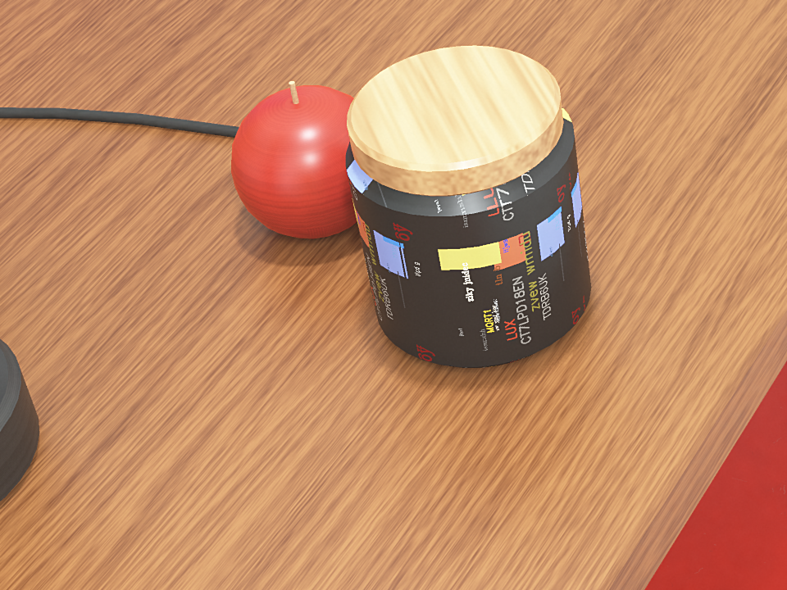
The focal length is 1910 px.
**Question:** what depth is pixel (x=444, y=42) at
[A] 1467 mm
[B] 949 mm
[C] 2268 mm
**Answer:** B

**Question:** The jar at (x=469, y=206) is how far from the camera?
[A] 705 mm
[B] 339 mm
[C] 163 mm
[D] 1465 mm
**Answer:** A

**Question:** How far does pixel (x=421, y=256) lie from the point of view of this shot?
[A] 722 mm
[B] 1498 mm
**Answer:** A

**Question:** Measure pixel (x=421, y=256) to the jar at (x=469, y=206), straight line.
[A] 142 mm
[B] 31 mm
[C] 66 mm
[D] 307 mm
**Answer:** B

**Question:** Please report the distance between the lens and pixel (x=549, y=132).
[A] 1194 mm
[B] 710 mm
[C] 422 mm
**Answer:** B

